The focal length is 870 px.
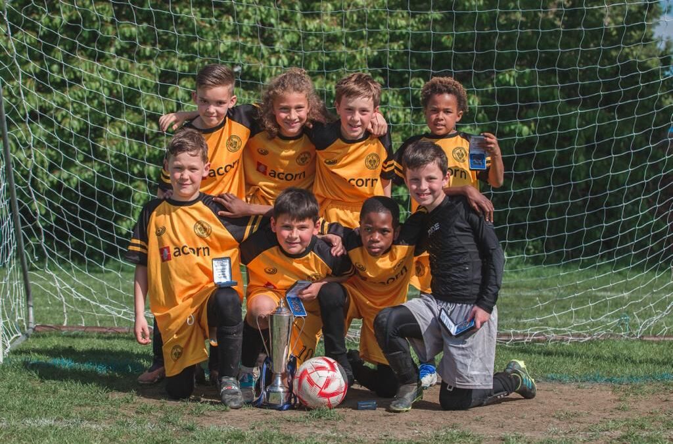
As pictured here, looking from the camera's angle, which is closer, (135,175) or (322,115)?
(322,115)

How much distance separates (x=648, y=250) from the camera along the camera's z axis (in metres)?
8.83

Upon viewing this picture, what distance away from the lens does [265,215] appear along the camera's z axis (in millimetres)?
4508

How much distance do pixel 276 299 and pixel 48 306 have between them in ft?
13.3

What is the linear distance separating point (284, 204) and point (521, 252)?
578 centimetres

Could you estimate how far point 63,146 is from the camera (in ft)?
29.2

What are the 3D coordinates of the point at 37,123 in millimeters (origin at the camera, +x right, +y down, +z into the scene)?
(-2868, -945, 8352)

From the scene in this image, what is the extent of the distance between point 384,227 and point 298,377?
2.78 feet

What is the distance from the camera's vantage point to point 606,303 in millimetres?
7730

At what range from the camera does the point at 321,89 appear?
338 inches

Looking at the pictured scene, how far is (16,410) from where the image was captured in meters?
3.98

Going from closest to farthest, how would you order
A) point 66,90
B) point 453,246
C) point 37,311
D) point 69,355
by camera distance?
point 453,246 < point 69,355 < point 37,311 < point 66,90

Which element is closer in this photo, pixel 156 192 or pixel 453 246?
pixel 453 246

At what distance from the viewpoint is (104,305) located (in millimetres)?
7293

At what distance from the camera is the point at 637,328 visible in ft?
21.2

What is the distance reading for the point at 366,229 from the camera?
436cm

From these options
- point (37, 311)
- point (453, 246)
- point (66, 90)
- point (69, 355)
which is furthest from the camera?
point (66, 90)

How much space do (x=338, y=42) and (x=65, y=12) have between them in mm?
2877

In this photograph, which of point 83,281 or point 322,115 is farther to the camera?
point 83,281

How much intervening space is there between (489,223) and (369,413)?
1089mm

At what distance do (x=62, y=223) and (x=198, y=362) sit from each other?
626 cm

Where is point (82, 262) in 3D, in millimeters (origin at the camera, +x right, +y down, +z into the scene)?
(-2942, 464, 10094)

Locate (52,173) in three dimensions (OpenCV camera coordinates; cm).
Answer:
(-288, -49, 884)
